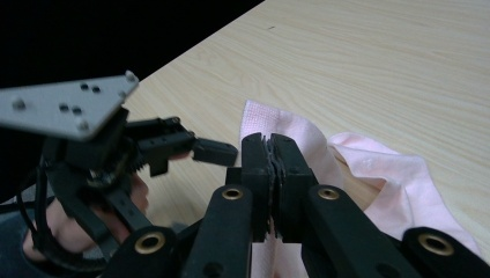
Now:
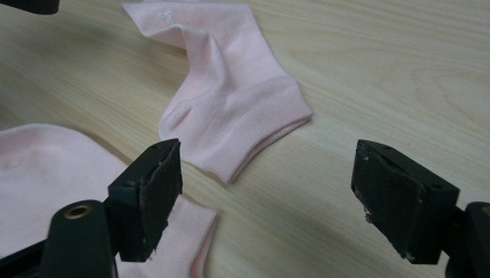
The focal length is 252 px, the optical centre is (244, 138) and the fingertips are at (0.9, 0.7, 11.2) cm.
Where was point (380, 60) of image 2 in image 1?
out of view
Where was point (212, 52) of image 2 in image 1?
[400, 197]
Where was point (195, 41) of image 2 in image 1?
[392, 188]
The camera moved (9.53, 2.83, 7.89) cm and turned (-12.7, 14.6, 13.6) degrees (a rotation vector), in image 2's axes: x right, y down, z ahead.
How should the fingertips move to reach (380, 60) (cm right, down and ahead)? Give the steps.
In image 1: out of view, so can't triangulate
Estimated depth ≈ 15.9 cm
Right of the camera = (x - centre x) · depth / focal length = (380 - 244) · 15.9 / 252 = 8.6 cm
Down from the camera = (y - centre y) · depth / focal length = (60 - 138) · 15.9 / 252 = -4.9 cm
Offset = (right, down, depth) - fingertips = (8.6, -4.9, 15.9) - (0.9, 0.7, 11.2) = (7.7, -5.6, 4.7) cm
Would closing now pinch that exact spot? no
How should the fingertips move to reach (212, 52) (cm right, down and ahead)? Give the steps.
In image 1: (400, 197)
Lens distortion: small
With the camera's turn undone = (400, 197) rotated by (12.7, -14.6, -13.6) degrees = (323, 111)
Parallax in x = 323 - 212 = 111 px
Pixels from centre = 323 - 244 = 79 px
Depth = (focal length · move right - pixels from centre · move ahead) / parallax = (252 · 9.53 - 79 · 7.89) / 111 = (2401.56 - 623.31) / 111 = 1778.25 / 111 = 16.0 cm
Right of the camera = (x - centre x) · depth / focal length = (212 - 244) · 16.0 / 252 = -2.0 cm
Down from the camera = (y - centre y) · depth / focal length = (52 - 138) · 16.0 / 252 = -5.5 cm
Offset = (right, down, depth) - fingertips = (-2.0, -5.5, 16.0) - (0.9, 0.7, 11.2) = (-2.9, -6.2, 4.8) cm
Would closing now pinch that exact spot? no
